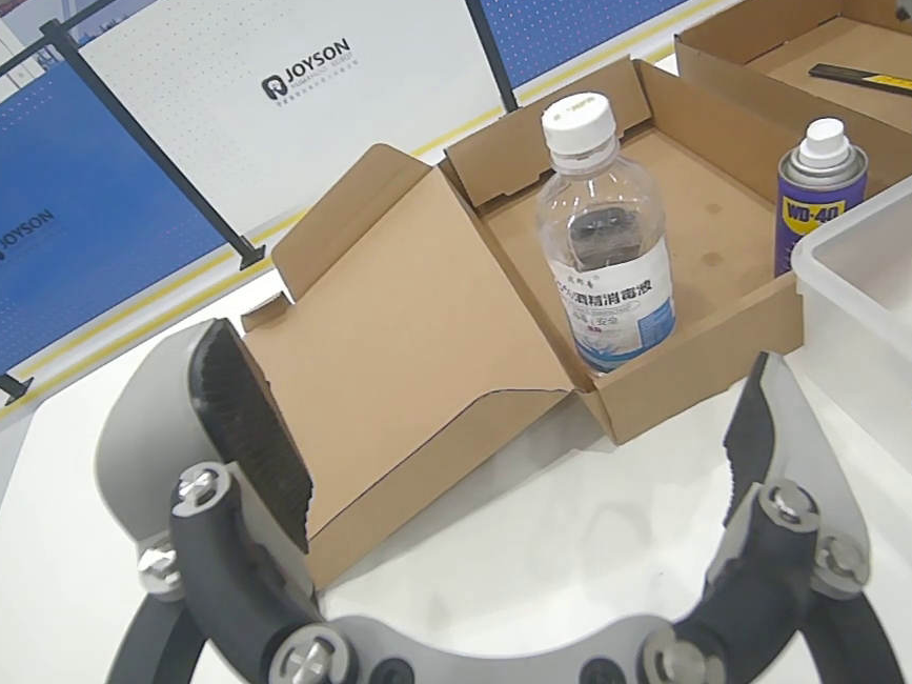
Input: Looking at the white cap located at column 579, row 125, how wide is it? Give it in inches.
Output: Roughly 1.2in.
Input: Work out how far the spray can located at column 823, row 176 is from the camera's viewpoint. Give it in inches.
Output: Roughly 10.3in.
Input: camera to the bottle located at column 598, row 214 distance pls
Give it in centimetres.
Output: Roughly 23.3cm.
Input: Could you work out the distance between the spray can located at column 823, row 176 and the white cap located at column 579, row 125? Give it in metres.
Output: Roughly 0.147m.
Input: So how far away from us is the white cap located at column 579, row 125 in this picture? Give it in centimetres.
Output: Roughly 21.0cm.
